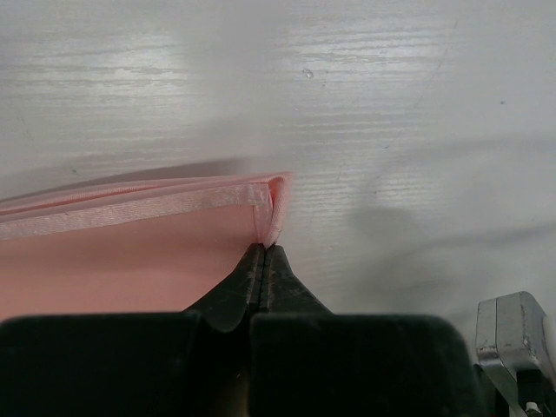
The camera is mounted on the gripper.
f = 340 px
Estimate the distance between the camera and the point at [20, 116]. Roughly 0.149 metres.
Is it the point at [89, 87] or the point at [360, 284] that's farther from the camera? The point at [360, 284].
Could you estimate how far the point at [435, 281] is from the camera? Roughly 0.222 metres.
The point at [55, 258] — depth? Roughly 0.167 metres.
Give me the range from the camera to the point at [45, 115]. Roughly 0.150 metres.
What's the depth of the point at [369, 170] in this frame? Roughly 0.185 metres.
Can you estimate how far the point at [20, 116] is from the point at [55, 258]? Roughly 0.068 metres.
